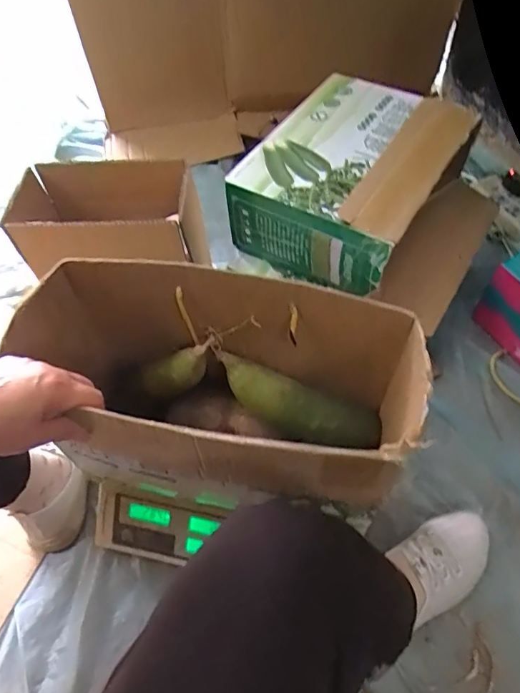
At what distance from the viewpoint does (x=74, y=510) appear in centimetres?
68.4

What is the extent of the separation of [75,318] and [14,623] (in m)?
0.436

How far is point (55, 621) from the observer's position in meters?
0.637

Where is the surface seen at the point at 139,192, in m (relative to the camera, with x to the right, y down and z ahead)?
(-0.211, -0.268, 0.840)

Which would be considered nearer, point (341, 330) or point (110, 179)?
point (341, 330)

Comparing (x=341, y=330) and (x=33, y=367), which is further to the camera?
(x=341, y=330)

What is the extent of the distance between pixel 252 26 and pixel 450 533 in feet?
3.705

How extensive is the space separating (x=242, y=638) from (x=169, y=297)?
323 millimetres

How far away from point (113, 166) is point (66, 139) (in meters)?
0.586

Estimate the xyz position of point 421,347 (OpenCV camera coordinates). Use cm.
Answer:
(14.0, 0.1, 41.2)

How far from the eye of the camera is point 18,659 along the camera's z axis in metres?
0.614

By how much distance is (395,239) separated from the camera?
2.034 feet

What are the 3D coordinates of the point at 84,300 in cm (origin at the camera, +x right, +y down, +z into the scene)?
(-18.0, -4.7, 49.5)

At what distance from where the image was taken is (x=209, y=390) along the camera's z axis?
59.4cm

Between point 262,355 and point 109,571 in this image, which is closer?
point 262,355

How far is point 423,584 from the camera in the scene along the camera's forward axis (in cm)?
55.6

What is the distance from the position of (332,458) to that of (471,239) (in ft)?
1.990

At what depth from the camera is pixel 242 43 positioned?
112.3 centimetres

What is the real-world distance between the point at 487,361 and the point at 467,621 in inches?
15.85

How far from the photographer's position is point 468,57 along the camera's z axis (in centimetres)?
125.1

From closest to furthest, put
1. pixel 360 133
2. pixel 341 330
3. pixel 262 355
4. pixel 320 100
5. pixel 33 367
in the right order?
1. pixel 33 367
2. pixel 341 330
3. pixel 262 355
4. pixel 360 133
5. pixel 320 100

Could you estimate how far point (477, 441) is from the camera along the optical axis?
769 mm

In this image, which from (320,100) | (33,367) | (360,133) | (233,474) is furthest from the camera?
(320,100)
